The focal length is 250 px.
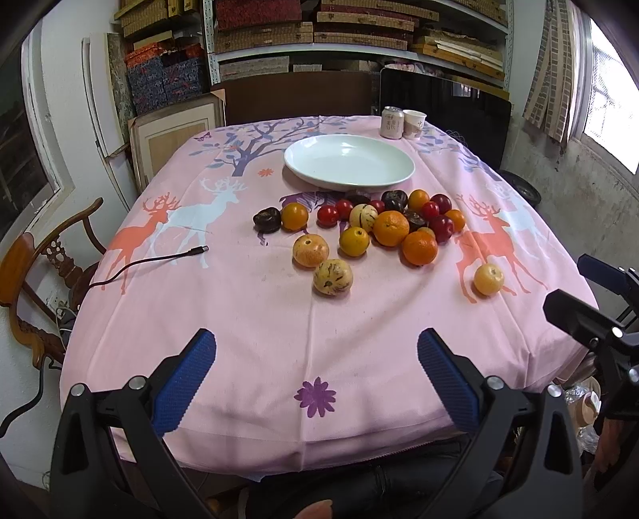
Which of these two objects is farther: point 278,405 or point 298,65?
point 298,65

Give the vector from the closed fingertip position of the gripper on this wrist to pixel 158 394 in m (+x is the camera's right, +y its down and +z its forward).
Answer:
(-0.051, 0.008, -0.071)

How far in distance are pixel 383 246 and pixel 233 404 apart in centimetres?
26.0

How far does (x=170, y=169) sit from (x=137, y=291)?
38.5 cm

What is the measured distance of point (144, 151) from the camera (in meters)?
1.120

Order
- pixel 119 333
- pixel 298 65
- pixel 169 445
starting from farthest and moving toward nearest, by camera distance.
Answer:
pixel 298 65 > pixel 119 333 > pixel 169 445

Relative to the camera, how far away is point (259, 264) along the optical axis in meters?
0.302

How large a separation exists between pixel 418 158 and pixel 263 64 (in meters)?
1.124

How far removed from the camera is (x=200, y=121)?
43.39 inches

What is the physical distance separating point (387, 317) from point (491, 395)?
0.619 ft

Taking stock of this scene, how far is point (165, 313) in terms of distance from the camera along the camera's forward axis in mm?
245

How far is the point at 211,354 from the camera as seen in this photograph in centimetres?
10.3

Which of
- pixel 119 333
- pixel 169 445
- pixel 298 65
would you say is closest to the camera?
pixel 169 445

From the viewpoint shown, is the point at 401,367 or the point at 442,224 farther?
the point at 442,224

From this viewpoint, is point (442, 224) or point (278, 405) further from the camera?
point (442, 224)

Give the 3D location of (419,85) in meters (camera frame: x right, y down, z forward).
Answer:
(0.571, -0.987, 1.008)

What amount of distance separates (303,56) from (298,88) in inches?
9.53

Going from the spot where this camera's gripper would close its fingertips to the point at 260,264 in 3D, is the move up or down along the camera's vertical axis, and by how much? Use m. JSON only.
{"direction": "up", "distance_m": 0.033}

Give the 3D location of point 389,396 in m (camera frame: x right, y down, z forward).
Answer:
(0.064, 0.115, 0.183)

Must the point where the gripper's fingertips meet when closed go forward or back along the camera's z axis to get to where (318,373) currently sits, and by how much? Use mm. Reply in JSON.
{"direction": "forward", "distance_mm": 73}

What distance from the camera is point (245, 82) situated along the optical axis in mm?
1038

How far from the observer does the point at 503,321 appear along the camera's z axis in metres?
0.227

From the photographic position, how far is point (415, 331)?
22.8 cm

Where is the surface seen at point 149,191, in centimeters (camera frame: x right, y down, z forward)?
(-36.6, -15.8, 43.5)

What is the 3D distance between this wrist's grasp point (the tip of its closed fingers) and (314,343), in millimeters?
107

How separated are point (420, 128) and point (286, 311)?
0.659m

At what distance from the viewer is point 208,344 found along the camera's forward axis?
10.1 cm
